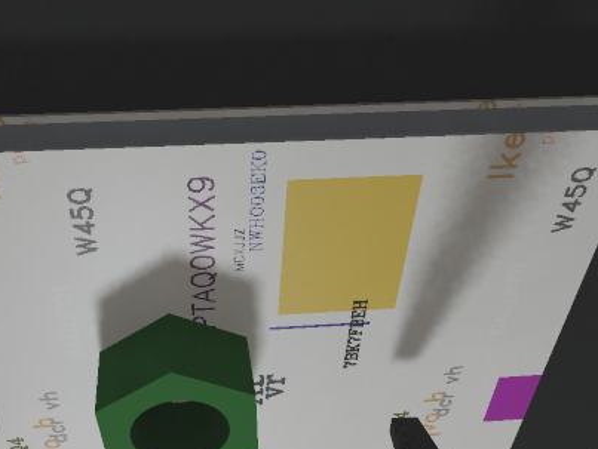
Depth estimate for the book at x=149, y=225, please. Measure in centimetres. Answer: about 12.7 centimeters
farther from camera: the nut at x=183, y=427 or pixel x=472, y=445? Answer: pixel x=472, y=445
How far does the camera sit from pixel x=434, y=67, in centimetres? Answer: about 13.5 centimeters
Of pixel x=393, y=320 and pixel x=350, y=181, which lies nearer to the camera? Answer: pixel x=350, y=181
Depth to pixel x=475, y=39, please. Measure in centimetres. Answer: about 13.4 centimeters
